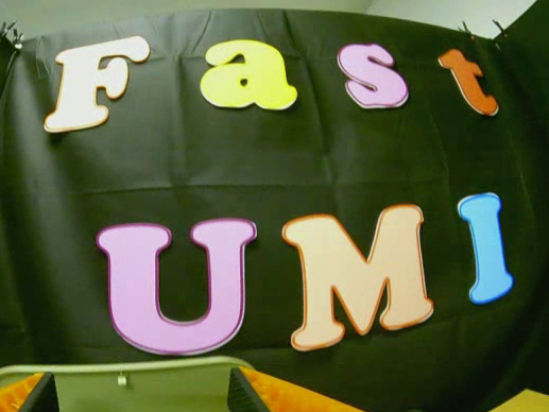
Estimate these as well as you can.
Question: How far from the camera would you say point x=270, y=87 is in metres? Just the number.
Answer: 0.745

Question: please estimate depth for point x=260, y=402
In metres, please. Just the number.
Answer: 0.107

Question: the depth at point x=341, y=73 in metres? Just the number.
Answer: 0.792

Question: Let me know the depth of point x=311, y=2. In metres, please. Just the number.
Answer: 1.800

Question: Please tell me the depth of point x=375, y=358 as seen from the camera. In metres, please. Just the number.
Answer: 0.638

Question: What's the length of the vector from point x=311, y=2 to point x=270, y=87 in metres? Just the number.
Answer: 1.586

Question: Please tell me the depth of point x=11, y=328 as seen from the camera. In metres, please. Just the number.
Answer: 0.518

